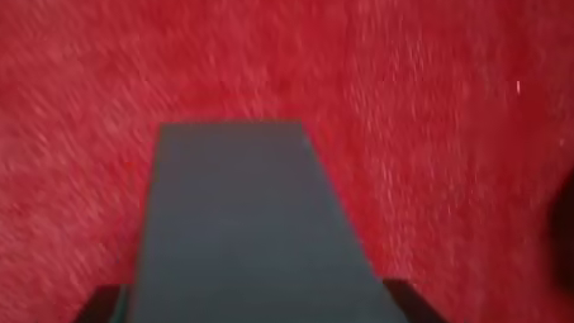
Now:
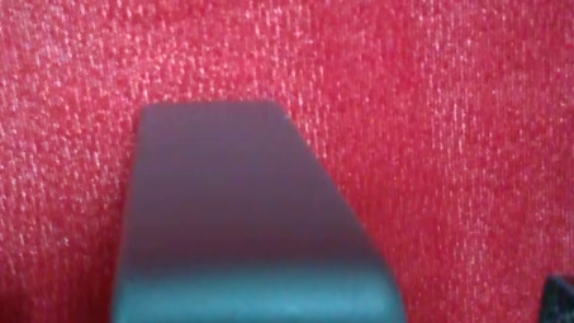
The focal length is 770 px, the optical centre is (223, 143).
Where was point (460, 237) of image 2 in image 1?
[391, 265]
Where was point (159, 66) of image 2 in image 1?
hidden
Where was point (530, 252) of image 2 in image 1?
[442, 278]
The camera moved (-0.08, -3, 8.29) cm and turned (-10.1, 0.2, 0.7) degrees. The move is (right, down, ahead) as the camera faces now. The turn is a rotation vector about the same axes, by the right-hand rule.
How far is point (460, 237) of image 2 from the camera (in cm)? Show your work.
Match in image 1: (391, 265)
Lens distortion: small
Corrected for the turn = (391, 265) rotated by (10.1, -0.2, -0.7) degrees = (387, 126)
Shift in y = 126 − 237 = -111 px
Pixels from centre = 126 − 143 = -17 px
Depth = (focal length × move down − pixels from centre × move ahead) ÷ shift = (770 × (-3) − (-17) × 8.29) ÷ (-111) = (-2310 − (-140.93)) ÷ (-111) = -2169.07 ÷ (-111) = 19.5 cm
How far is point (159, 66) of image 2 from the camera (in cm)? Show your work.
Match in image 1: hidden, so can't triangulate
Estimated depth ≈ 17.8 cm
